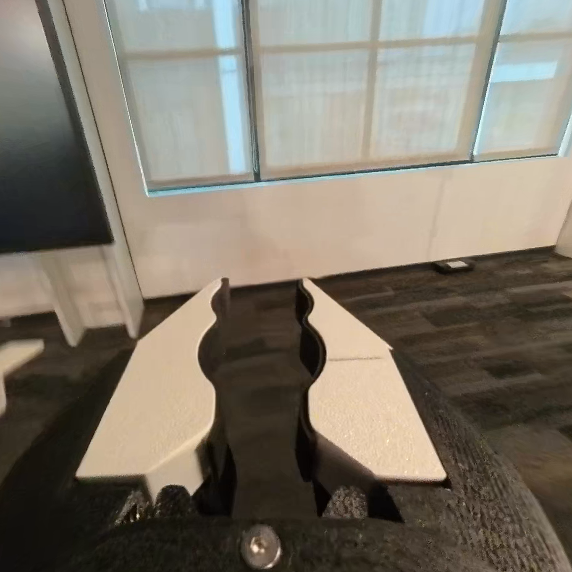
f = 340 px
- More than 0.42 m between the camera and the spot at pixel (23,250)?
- yep
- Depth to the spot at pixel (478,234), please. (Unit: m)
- 2.775 m
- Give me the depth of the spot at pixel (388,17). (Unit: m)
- 2.136 m
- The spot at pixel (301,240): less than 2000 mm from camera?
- nope
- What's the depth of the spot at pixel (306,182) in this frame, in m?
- 2.302 m
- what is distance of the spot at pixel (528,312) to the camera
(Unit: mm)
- 2148 mm
